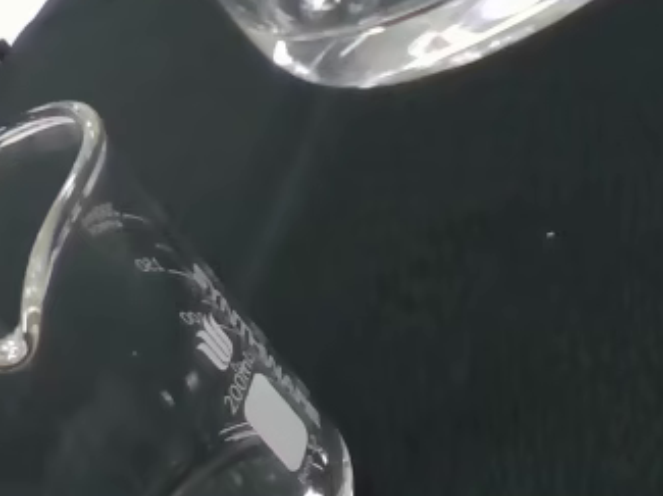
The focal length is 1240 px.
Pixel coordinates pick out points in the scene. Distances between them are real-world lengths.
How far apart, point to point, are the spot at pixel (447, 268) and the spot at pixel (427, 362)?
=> Roughly 2.9 cm
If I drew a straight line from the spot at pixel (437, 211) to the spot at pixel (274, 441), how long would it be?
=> Roughly 9.6 cm
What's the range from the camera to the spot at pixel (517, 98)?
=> Roughly 33.7 cm
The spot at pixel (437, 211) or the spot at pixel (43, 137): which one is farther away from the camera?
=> The spot at pixel (437, 211)
